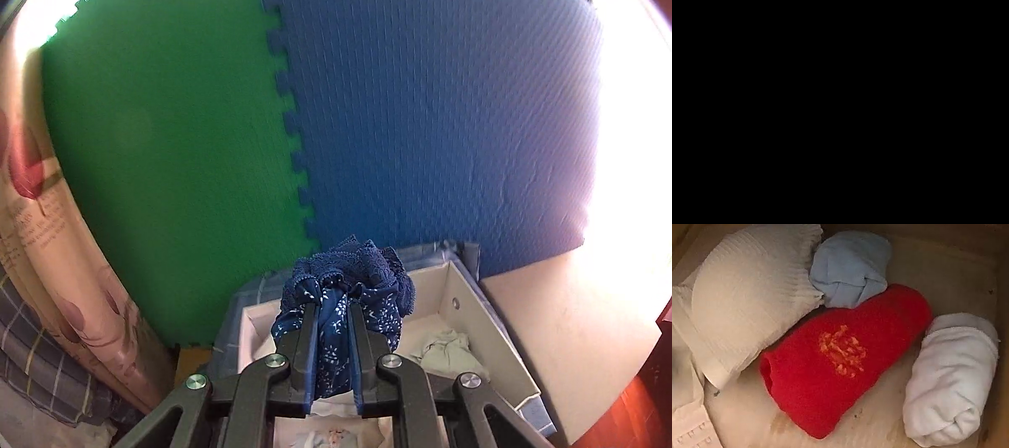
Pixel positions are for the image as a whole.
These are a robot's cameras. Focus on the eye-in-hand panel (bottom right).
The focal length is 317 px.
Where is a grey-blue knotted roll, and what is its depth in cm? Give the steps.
Pixel: (851, 268)
Edges: (812, 264), (886, 276)
Span in the image = sqrt((886 - 812)^2 + (276 - 264)^2) = 75 px
Real span: about 5.4 cm
Depth = focal length * real span / span in the image = 317 * 5.4 / 75 = 22.8 cm
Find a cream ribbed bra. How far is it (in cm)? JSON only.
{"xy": [749, 299], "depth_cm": 20.5}
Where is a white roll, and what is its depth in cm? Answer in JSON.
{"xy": [950, 380], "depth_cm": 17.6}
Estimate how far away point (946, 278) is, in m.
0.266
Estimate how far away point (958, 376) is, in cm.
17.6
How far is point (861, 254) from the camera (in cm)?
21.9
